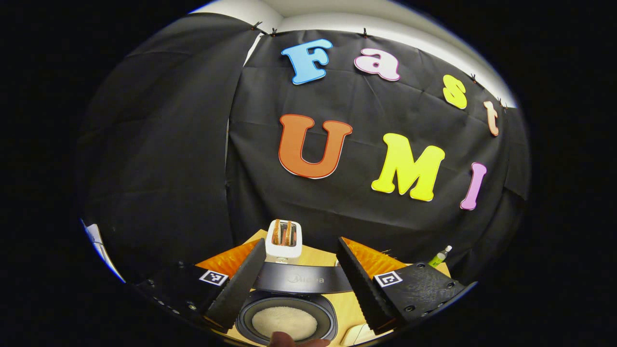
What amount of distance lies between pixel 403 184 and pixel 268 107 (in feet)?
2.34

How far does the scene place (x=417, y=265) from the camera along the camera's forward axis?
65 millimetres

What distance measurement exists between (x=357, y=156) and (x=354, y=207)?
249 mm

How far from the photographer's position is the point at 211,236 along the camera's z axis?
0.71 meters

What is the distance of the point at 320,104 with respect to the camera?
0.58m

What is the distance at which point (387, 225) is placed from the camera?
62.0cm

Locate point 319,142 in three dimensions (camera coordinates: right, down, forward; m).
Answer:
(0.049, -0.155, 0.620)

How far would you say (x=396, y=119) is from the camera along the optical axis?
0.52m

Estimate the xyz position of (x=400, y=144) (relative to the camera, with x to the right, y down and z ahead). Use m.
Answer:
(0.387, -0.149, 0.542)

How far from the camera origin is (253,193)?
75.8 cm

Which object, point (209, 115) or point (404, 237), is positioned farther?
point (404, 237)

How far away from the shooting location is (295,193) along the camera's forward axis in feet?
2.25

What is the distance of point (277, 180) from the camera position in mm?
689

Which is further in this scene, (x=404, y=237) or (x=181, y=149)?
(x=404, y=237)

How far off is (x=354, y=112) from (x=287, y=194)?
0.51 meters

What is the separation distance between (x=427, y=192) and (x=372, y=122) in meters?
0.44

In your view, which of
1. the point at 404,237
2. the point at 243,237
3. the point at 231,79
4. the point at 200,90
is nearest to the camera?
the point at 200,90
